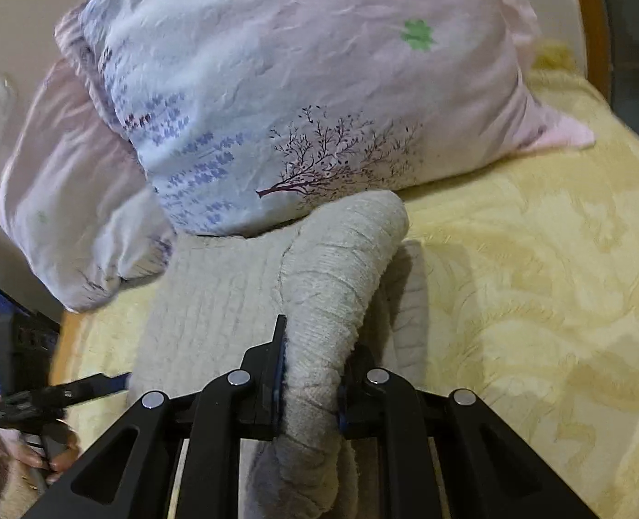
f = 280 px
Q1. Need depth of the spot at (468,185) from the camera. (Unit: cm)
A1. 21.1 centimetres.

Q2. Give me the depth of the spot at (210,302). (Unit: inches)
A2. 7.7 inches.

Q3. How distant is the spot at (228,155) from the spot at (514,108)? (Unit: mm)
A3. 248 millimetres.

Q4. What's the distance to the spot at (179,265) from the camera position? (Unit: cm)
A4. 25.5 centimetres.

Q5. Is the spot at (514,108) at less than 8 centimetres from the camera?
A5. No.

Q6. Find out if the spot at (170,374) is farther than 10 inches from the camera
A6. No.

